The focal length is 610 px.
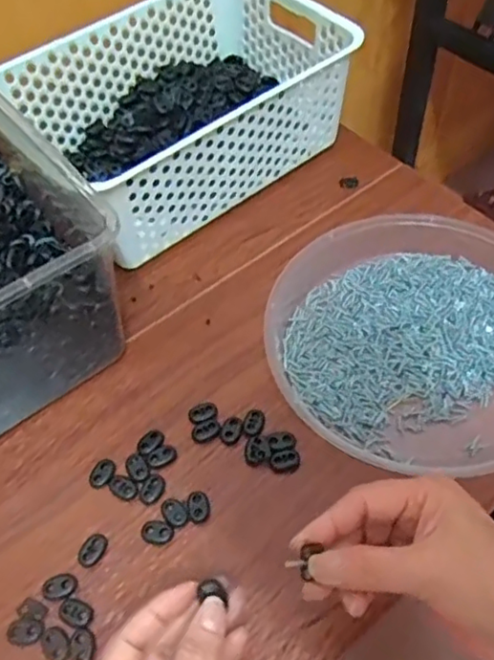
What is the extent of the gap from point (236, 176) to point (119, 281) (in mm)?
143

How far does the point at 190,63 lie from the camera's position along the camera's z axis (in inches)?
26.67

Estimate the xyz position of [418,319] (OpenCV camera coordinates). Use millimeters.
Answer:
(139, -9, 491)

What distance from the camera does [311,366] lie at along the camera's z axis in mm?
479

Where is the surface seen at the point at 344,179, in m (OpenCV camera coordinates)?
(0.098, -0.152, 0.617)

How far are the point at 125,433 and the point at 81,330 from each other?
0.088m

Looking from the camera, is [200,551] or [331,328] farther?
[331,328]

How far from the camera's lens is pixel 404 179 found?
1.974ft

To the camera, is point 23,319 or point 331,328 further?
point 331,328

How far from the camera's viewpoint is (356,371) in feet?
1.552

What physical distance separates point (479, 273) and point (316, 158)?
0.213 m

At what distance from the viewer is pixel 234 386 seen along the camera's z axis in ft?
1.588

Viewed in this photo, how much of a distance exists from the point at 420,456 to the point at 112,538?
0.226 metres

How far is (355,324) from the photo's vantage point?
0.498 m

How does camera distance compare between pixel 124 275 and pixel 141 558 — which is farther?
pixel 124 275

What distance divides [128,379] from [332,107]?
0.321 meters

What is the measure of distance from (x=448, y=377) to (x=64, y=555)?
1.002ft

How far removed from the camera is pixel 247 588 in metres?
0.399

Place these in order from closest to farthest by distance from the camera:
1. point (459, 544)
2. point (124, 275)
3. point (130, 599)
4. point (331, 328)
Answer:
point (459, 544) → point (130, 599) → point (331, 328) → point (124, 275)

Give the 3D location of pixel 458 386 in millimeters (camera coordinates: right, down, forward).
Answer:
(160, 43, 459)

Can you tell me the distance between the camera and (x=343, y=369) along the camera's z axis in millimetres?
474

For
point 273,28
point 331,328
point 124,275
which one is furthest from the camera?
point 273,28

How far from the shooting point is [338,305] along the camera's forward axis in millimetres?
515
